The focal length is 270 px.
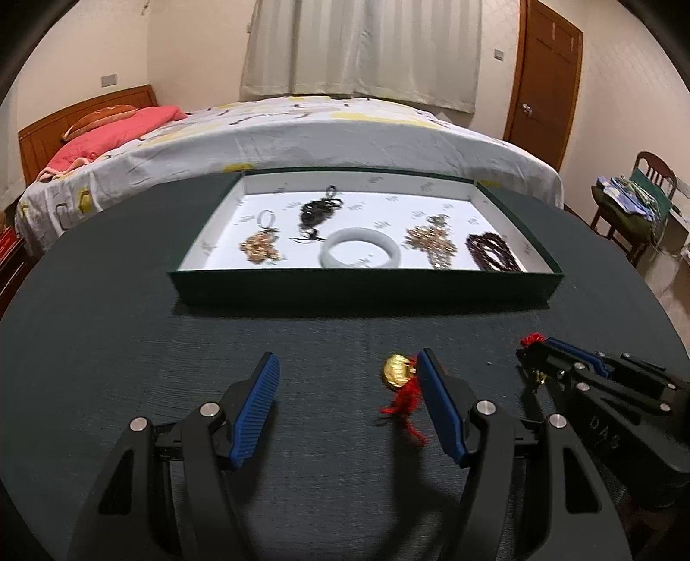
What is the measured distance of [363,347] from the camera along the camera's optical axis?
0.540 ft

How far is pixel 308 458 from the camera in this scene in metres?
0.11

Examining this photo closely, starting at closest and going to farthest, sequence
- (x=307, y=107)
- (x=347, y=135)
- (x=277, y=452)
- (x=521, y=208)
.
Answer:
(x=277, y=452) → (x=521, y=208) → (x=347, y=135) → (x=307, y=107)

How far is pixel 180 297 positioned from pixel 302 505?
164 millimetres

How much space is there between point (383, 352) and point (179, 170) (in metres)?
0.60

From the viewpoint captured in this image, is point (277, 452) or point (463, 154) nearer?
point (277, 452)

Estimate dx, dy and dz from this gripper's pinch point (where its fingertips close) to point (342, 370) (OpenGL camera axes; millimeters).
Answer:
(-3, -13, -21)

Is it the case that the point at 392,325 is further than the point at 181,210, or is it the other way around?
the point at 181,210

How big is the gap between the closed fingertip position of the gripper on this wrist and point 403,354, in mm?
48

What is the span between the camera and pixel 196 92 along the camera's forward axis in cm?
130.6

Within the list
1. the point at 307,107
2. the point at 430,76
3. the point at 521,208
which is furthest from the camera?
the point at 430,76

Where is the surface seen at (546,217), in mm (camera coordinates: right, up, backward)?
(377, 138, -383)

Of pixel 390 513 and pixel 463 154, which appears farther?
pixel 463 154

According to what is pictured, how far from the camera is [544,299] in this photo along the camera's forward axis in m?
0.20

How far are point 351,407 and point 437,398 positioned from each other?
0.06 meters

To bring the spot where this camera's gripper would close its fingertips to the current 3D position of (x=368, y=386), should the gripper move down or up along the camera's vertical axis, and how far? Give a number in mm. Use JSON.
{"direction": "down", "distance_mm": 21}

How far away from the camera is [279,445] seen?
116 millimetres

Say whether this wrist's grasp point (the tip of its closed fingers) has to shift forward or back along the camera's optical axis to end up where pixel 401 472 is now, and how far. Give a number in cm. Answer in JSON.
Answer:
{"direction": "back", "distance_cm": 2.3}

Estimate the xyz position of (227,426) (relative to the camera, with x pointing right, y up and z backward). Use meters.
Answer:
(-0.038, -0.043, -0.069)

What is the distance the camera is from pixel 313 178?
31.8 centimetres

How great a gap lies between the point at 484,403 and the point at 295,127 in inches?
21.95

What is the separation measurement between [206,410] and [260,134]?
55.3 cm

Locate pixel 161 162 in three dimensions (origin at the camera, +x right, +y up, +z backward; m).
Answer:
(-0.443, 0.304, -0.457)

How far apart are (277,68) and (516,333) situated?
1.97 m

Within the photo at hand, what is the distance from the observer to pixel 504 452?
53 mm

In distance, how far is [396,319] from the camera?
0.18 meters

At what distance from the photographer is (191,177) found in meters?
0.48
